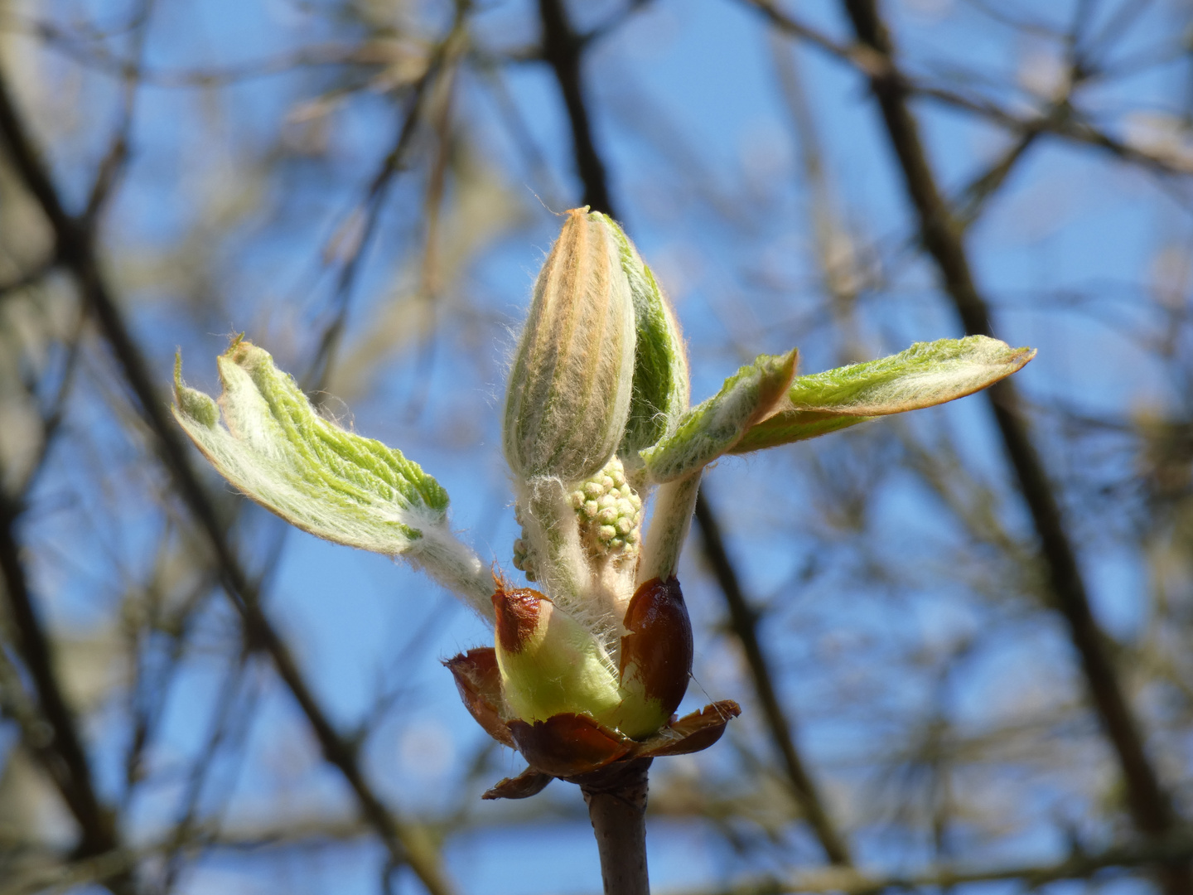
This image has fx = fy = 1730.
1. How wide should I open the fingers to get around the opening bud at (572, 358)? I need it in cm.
1.1 centimetres
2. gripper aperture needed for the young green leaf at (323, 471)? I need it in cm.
1.0 centimetres
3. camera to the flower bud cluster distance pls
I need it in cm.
16.5 centimetres
